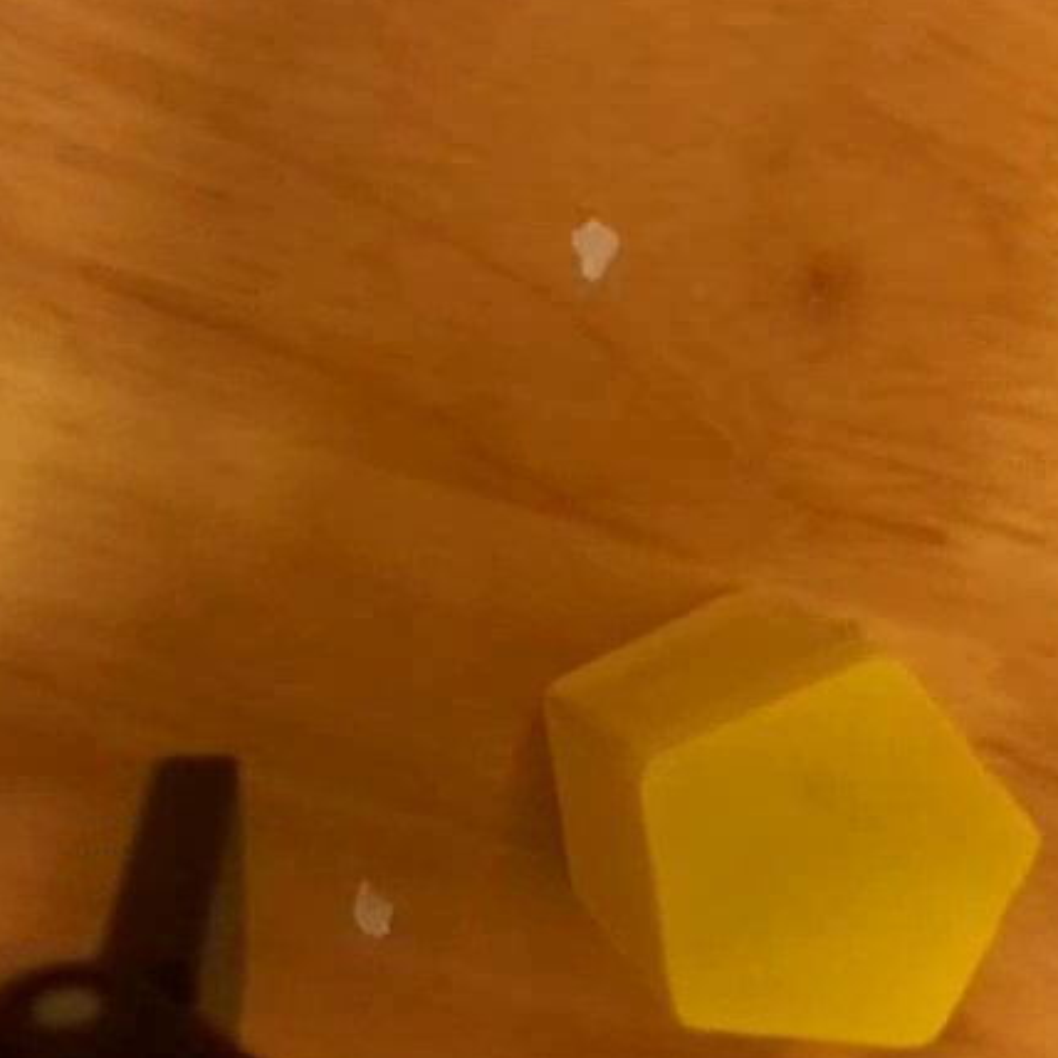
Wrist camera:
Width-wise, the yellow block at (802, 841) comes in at 5.3 cm.
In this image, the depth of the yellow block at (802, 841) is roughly 18.0 cm.
